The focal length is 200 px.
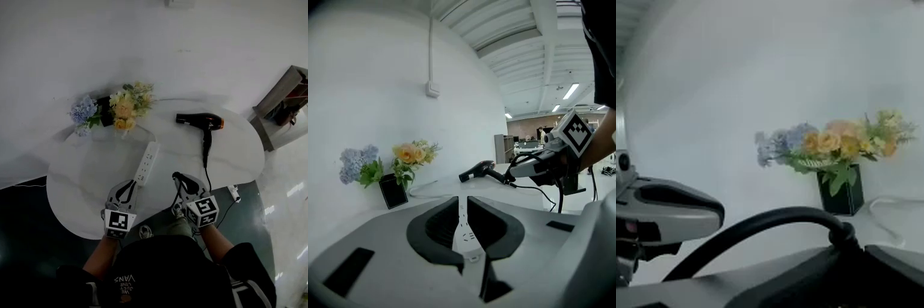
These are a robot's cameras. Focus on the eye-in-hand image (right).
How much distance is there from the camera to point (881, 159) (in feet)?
1.570

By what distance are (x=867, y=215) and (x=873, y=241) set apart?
118 millimetres

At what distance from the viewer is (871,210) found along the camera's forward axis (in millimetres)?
461

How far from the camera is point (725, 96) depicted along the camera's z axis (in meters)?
0.932

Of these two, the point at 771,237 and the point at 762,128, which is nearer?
the point at 771,237

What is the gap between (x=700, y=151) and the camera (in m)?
1.158

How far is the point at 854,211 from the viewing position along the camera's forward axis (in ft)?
1.551

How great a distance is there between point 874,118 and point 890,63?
15.5 cm

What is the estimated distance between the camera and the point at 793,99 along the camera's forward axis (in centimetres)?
65.9

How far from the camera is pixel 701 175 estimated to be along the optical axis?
1188 millimetres

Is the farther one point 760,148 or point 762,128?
point 762,128

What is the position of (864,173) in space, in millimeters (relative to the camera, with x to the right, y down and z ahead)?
(261, 60, 520)

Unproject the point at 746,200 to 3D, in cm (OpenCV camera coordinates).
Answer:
(-11.0, 20.4, 92.2)

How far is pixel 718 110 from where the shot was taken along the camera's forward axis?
0.980 m

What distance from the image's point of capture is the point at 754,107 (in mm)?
801

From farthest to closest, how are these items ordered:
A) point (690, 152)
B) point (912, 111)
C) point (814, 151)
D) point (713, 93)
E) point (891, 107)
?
point (690, 152) > point (713, 93) > point (891, 107) > point (912, 111) > point (814, 151)

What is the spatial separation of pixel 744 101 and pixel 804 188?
42.8 centimetres

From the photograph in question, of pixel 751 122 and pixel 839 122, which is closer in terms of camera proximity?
pixel 839 122

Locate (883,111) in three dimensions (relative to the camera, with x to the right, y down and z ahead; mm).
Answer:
(238, -93, 372)

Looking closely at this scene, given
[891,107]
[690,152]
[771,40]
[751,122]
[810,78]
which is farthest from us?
[690,152]

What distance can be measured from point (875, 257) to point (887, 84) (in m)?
0.495

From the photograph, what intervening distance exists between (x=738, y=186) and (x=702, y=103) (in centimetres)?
47.5

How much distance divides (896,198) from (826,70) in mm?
434
